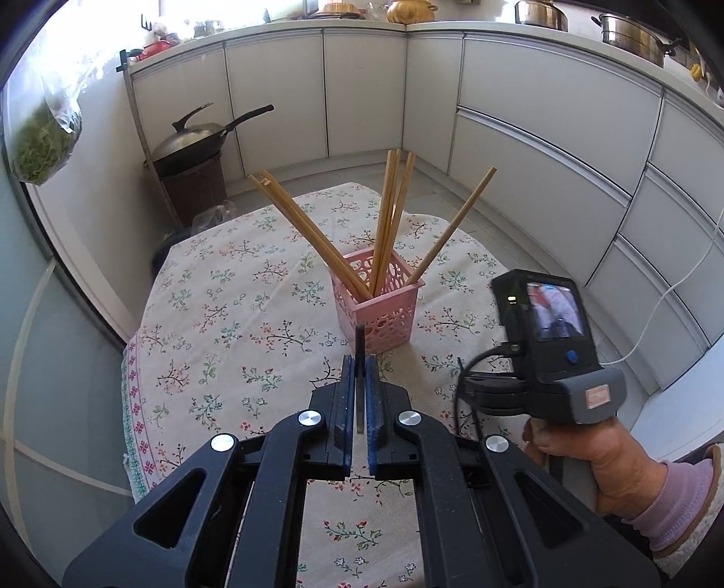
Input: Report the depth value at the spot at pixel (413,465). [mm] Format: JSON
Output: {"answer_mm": 65}
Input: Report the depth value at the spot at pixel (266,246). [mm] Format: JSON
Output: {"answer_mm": 460}
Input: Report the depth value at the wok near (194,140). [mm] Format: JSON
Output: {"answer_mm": 670}
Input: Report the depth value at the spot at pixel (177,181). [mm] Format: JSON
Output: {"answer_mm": 749}
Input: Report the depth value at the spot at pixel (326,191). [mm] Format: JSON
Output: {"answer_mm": 584}
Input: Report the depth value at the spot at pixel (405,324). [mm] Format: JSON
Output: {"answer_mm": 311}
